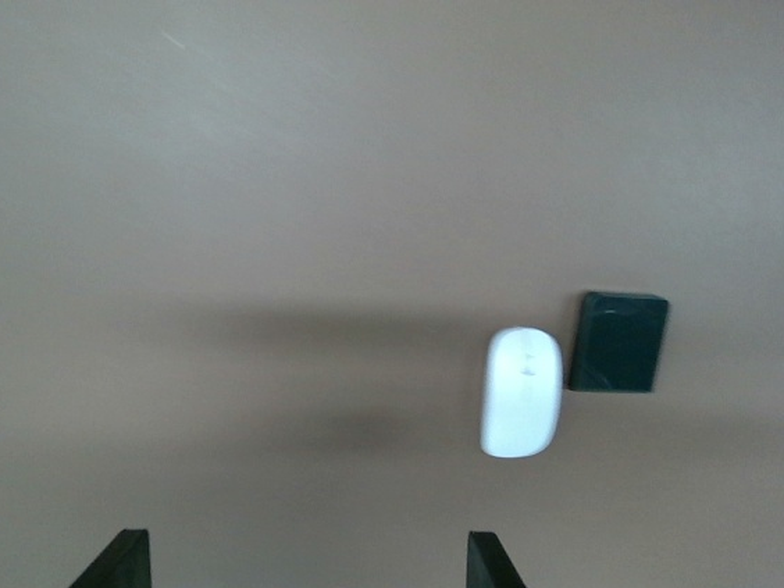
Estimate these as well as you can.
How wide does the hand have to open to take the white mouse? Around 61 millimetres
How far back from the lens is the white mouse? Around 422 millimetres
